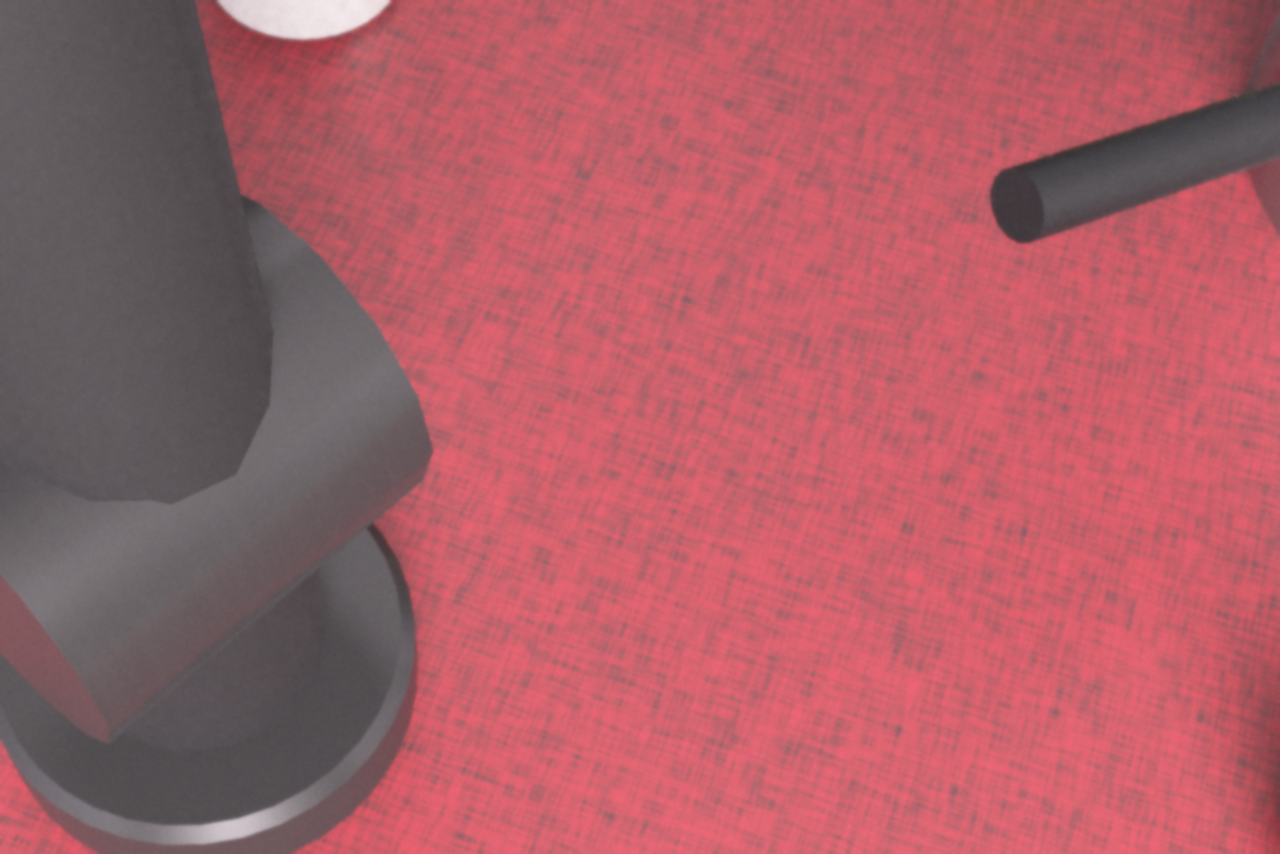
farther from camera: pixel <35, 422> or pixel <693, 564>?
Pixel <693, 564>
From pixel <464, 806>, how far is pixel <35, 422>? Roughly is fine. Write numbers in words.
Twenty-two centimetres
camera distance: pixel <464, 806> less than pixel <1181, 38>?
Yes
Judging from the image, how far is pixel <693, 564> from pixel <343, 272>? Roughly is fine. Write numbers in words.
Sixteen centimetres
